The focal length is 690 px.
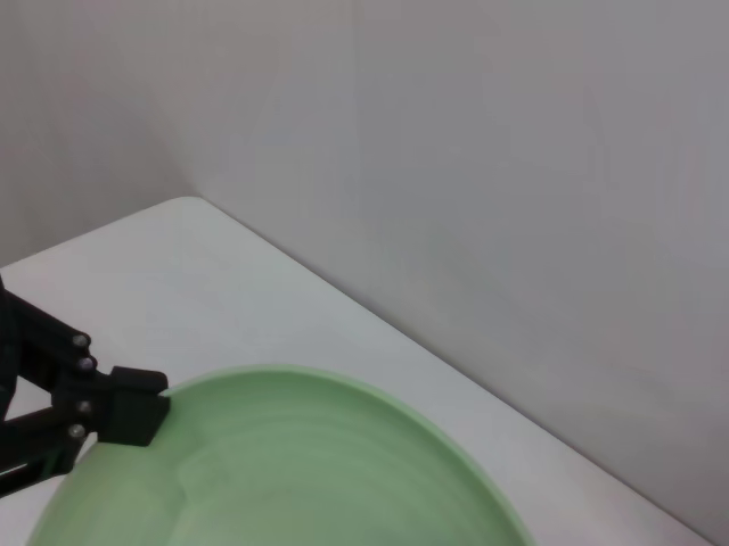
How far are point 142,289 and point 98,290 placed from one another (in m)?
0.039

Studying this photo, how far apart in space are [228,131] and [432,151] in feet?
0.835

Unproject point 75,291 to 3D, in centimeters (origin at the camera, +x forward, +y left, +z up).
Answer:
(62.2, 26.5, -1.5)

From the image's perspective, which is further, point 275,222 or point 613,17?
point 275,222

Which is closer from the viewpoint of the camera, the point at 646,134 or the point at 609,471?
the point at 646,134

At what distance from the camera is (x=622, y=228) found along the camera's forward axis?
14.75 inches

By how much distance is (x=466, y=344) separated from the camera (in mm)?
528

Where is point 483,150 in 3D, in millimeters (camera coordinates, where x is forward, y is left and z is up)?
(420, -68, 76)

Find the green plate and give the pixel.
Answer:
[296, 466]

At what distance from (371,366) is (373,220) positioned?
0.116 m

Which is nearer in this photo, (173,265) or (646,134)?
(646,134)

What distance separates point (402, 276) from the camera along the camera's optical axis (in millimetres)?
546

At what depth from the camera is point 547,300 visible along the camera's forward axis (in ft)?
1.449

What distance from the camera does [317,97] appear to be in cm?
51.4

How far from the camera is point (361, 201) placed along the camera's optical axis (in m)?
0.538

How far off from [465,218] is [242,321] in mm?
228

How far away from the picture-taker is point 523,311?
463 millimetres

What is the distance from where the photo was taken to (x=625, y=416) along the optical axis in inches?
17.33
